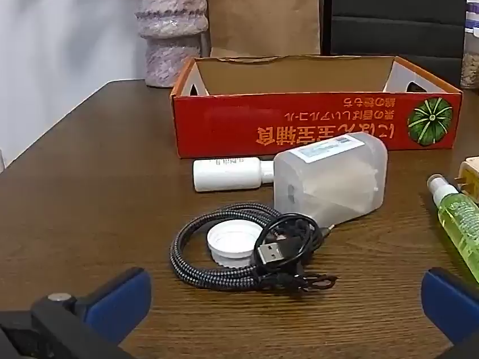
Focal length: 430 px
Query: If the flower vase were moved to the other side of the white bottle at x=332, y=180, which way would it travel in the picture, left or right?
Result: right
Query: With x increasing to the right across the image, is the x-coordinate of the flower vase greater than that of the white bottle at x=332, y=180?
Result: no
